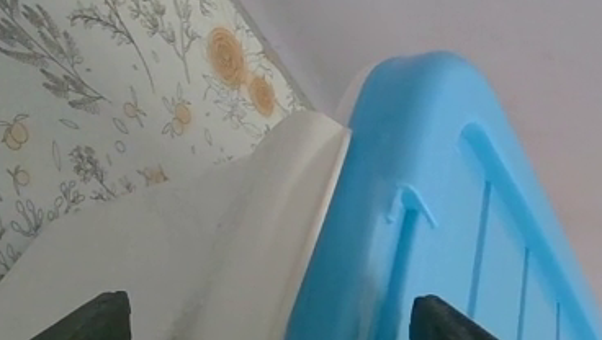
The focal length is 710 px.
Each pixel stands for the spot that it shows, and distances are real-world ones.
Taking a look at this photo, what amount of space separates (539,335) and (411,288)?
112mm

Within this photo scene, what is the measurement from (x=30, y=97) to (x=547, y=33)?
12.73 inches

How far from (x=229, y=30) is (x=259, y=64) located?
0.035 metres

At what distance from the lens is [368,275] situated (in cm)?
15.3

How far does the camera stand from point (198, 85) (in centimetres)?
43.0

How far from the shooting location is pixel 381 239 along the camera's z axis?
160mm

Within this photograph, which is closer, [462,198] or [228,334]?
[228,334]

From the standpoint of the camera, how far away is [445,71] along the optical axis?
20.4cm

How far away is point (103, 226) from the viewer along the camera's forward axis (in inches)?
11.01

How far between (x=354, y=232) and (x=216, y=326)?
0.131ft

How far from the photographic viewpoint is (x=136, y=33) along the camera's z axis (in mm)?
392

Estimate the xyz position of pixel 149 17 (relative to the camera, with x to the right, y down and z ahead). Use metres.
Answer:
(-0.086, -0.086, 0.403)

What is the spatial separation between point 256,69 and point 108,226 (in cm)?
23.2

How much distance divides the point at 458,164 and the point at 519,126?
1.126 ft

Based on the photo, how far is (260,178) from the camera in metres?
0.161

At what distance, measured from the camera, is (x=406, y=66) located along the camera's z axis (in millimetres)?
202

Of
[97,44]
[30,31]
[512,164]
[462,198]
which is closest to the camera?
[462,198]

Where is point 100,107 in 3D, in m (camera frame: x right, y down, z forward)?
(-0.102, -0.032, 0.357)

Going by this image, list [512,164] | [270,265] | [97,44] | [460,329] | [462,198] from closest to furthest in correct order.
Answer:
[460,329] → [270,265] → [462,198] → [512,164] → [97,44]

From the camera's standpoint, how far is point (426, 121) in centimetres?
18.7

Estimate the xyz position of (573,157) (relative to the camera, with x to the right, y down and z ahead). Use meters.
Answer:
(0.208, -0.009, 0.543)

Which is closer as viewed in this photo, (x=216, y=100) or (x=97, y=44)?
(x=97, y=44)
